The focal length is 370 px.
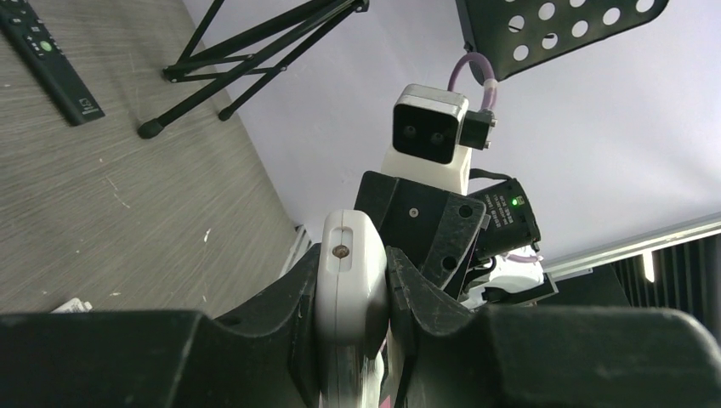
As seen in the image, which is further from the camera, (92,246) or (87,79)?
(87,79)

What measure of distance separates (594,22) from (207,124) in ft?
1.99

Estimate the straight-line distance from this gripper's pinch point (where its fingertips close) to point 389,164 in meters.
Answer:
0.11

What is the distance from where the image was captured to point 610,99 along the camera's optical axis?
2.354ft

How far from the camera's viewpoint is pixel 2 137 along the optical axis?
288mm

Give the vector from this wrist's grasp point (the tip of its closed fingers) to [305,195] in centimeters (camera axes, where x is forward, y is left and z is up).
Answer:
(66.0, 11.7, 3.8)

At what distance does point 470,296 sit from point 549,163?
1.296ft

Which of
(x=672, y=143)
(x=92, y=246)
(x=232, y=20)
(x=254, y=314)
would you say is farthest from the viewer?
(x=672, y=143)

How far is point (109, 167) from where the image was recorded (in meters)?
0.38

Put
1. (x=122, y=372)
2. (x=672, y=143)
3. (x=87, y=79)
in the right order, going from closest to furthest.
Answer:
(x=122, y=372)
(x=87, y=79)
(x=672, y=143)

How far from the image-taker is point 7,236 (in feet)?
0.89

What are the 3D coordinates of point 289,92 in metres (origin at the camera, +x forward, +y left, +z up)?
(0.727, 0.141, 0.223)

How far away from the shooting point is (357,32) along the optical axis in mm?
689

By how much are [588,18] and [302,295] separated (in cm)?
62.2

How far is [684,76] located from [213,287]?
2.988 feet

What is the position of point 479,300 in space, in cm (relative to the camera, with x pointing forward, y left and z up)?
(54.9, -17.9, -14.3)

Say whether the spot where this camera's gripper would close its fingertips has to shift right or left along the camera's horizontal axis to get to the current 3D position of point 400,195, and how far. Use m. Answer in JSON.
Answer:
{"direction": "right", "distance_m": 0.028}

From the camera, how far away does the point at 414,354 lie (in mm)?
64

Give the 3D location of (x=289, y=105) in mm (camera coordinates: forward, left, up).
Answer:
(736, 142, 198)

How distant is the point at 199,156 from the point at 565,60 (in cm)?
68.0

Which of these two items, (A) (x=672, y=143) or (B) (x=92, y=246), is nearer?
(B) (x=92, y=246)

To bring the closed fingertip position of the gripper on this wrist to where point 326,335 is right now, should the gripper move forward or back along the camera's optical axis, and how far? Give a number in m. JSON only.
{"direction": "back", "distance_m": 0.053}

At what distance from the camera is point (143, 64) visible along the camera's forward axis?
48.5 cm

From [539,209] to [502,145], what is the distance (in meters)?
0.17

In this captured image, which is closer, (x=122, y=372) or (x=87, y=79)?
(x=122, y=372)

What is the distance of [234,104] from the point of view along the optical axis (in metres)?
0.62

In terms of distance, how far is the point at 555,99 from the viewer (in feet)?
2.37
